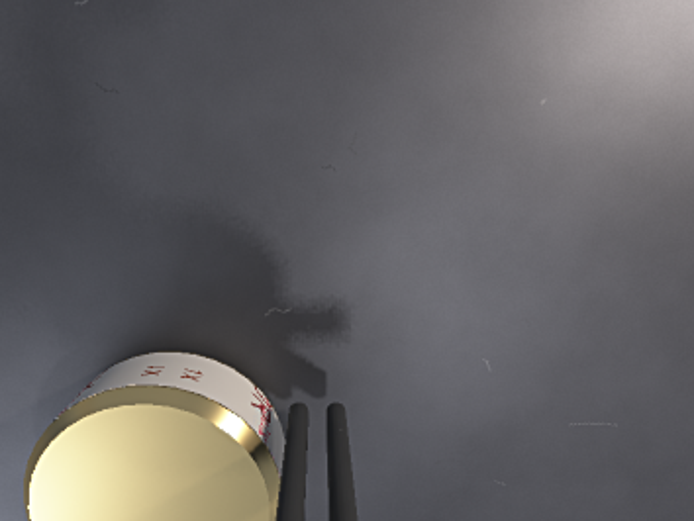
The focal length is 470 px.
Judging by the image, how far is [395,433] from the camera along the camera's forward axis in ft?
0.61

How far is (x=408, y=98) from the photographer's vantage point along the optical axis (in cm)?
16.0

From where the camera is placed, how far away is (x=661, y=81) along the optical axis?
0.549 ft

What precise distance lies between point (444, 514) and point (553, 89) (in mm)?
171

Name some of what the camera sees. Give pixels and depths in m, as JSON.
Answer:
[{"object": "can", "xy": [155, 476], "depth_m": 0.144}]

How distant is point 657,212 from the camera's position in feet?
0.58

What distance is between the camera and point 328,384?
0.18 m

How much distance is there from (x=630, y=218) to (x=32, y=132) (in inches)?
8.36

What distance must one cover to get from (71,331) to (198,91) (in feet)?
0.33

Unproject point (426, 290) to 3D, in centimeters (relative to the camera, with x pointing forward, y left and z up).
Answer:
(17.6, -2.9, -1.1)

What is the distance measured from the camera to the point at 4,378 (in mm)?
168

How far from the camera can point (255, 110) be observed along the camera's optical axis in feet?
0.51

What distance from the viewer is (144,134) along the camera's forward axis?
0.507 ft

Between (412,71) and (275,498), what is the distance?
0.15m

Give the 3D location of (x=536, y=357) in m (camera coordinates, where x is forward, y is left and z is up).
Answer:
(0.186, -0.073, -0.038)
